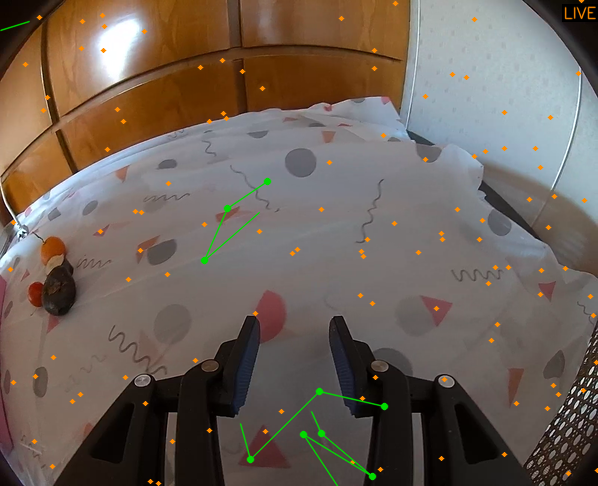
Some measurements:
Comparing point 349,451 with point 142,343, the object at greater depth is point 142,343.
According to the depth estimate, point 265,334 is 13.1 cm from the camera.
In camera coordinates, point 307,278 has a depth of 15.8 cm.
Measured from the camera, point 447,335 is 12.4 cm away.
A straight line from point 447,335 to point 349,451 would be 9.7 cm long.
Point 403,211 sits 19.9 cm from the camera.
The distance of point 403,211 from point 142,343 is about 24.3 cm.
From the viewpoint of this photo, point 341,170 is 20.9 cm away.
